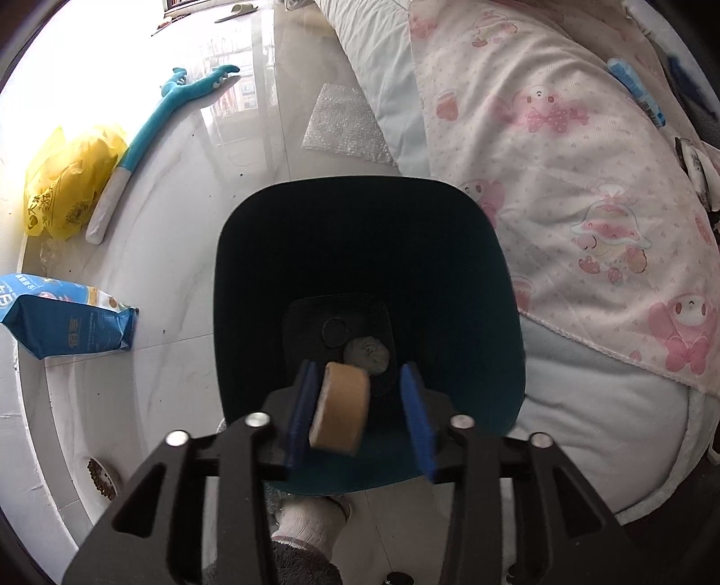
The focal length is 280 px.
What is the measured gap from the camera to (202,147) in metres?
0.500

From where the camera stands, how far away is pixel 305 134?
0.547 m

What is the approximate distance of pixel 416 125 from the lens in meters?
0.267

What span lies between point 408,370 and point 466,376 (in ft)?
0.609

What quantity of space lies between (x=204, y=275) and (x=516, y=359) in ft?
1.573

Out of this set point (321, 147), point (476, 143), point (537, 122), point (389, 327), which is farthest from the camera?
point (321, 147)

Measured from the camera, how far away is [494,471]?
0.056m

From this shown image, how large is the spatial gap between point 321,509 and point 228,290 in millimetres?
344

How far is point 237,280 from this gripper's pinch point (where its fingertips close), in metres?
0.110

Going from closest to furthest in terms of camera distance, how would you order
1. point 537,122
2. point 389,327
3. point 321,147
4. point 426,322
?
point 537,122
point 426,322
point 389,327
point 321,147

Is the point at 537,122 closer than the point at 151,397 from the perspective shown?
Yes

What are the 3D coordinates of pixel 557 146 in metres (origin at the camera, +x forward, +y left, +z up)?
(0.129, -0.134, 0.102)

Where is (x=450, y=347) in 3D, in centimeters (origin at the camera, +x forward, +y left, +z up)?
(30.4, -10.6, -5.6)

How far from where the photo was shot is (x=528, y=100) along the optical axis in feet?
0.442

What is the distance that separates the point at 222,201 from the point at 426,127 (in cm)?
41.1

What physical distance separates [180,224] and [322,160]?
322 millimetres

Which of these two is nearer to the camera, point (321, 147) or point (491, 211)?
point (491, 211)

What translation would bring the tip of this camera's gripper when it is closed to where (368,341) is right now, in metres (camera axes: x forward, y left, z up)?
(0.295, -0.016, -0.032)

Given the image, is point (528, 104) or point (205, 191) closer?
point (528, 104)

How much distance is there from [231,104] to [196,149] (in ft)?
0.586

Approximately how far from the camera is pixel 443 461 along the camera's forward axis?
0.066 meters

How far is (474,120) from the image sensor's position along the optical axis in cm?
18.3

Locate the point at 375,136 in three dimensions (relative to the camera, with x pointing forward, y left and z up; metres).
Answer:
(0.573, -0.043, 0.383)

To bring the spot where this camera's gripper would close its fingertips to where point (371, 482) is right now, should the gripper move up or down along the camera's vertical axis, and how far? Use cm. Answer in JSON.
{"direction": "down", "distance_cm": 8.5}

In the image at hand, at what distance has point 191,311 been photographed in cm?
42.1

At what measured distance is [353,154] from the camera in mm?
550

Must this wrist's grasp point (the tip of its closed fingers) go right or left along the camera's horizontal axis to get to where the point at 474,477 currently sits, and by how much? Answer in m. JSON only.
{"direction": "right", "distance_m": 0.030}
